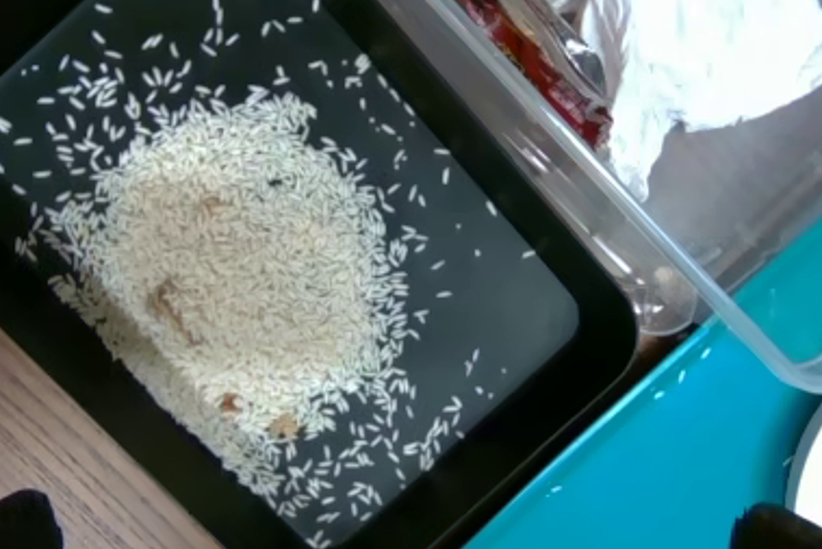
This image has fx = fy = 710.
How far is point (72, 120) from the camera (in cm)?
29.4
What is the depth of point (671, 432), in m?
0.331
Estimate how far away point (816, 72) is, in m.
0.309
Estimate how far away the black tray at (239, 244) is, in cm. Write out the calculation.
Actual size ~ 19.9 cm
Edges: (73, 394), (431, 72)
Size in pixels = sqrt((431 - 73)**2 + (394 - 72)**2) = 482 px
Depth = focal length * actual size / size in pixels = 710 * 19.9 / 482 = 29.3 cm
